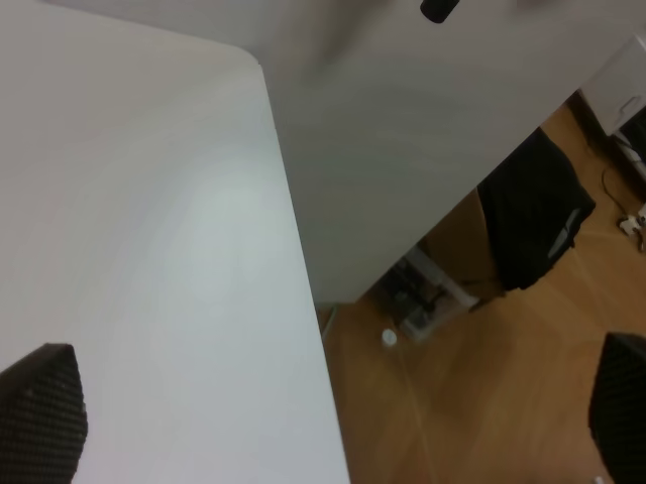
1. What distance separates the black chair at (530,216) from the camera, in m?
1.201 metres
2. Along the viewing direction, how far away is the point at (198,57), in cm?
57.6 centimetres
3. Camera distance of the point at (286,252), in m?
0.472 metres
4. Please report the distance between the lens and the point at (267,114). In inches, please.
22.4 inches
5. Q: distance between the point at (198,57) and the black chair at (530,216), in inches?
32.3 inches
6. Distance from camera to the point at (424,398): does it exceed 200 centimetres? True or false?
false
